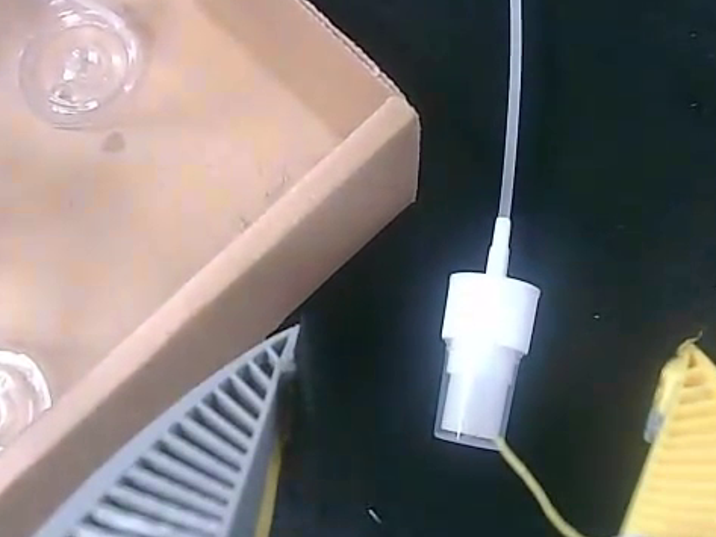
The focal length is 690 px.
The direct distance between the point at (488, 266) and the cardboard box located at (250, 277) works out to 2.8 inches.
The point at (70, 322) is at a depth of 8.2 inches.
The camera is separated from the cardboard box located at (250, 277) by 6.2 inches.
Measured from the camera, the closer of the point at (612, 244) and the point at (450, 11) is the point at (612, 244).
